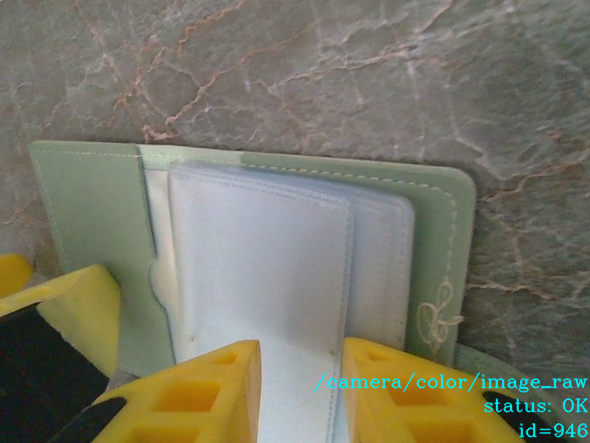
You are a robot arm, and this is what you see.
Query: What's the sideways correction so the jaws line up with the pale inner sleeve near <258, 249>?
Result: left 11 millimeters
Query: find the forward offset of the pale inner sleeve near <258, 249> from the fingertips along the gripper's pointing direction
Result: 13 millimeters
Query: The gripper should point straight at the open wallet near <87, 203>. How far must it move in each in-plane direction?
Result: left 85 millimeters, then up 15 millimeters
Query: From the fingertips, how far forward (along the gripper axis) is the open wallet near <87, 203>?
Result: 62 millimeters
